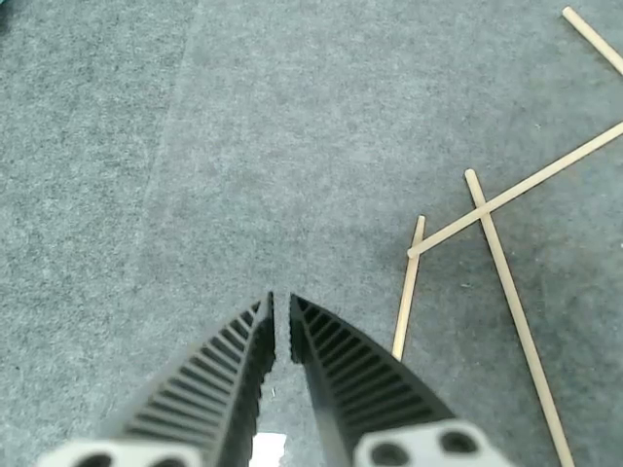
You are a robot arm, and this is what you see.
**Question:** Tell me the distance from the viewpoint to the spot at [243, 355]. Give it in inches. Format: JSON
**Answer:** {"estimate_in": 3.9}

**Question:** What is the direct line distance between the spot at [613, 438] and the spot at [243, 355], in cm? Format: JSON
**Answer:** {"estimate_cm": 22.9}

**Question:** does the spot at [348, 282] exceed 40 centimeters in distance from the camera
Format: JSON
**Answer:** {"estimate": false}

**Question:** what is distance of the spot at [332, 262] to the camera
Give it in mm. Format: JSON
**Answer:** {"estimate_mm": 260}

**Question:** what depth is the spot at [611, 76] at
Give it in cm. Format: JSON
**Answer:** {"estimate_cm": 26.8}

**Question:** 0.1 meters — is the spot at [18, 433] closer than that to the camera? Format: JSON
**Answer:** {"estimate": false}

